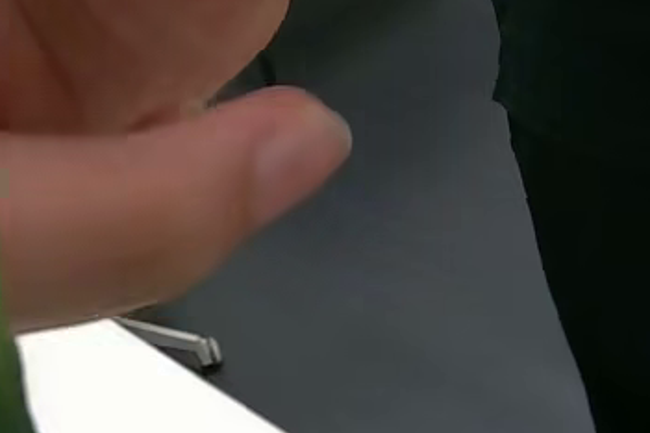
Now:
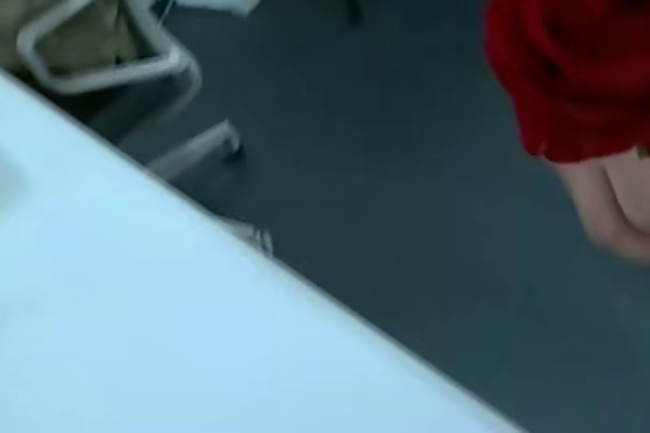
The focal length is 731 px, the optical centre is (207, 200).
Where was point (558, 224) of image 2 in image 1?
[491, 307]
